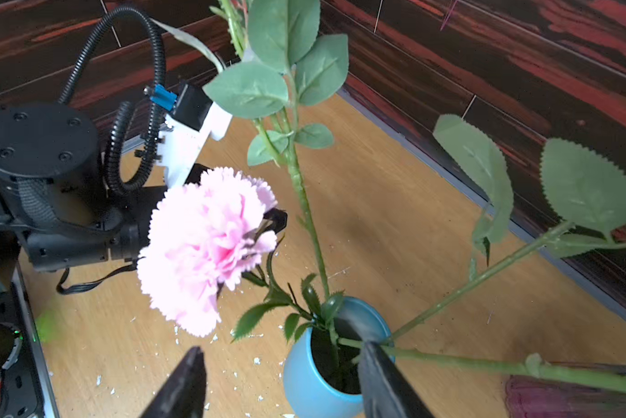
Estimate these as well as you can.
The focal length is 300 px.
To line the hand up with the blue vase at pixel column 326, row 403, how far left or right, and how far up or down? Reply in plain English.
Just 1.6 in right and 7.0 in down.

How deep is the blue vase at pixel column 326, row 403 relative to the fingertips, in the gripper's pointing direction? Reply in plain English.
Around 3.6 in forward.

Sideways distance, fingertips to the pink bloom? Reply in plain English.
1.2 in left, more or less.

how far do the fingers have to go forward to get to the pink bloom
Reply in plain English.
I'd say 1.8 in.

